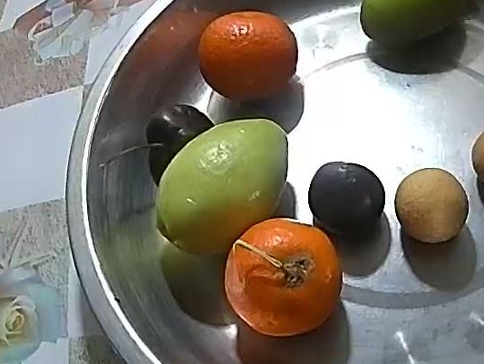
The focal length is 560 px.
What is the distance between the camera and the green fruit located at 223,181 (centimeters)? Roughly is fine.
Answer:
Roughly 18 centimeters
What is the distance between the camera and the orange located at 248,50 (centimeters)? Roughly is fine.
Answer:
Roughly 20 centimeters
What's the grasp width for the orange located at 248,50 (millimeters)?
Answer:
Roughly 39 millimeters
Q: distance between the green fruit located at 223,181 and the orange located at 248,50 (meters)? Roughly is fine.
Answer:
Roughly 0.06 meters
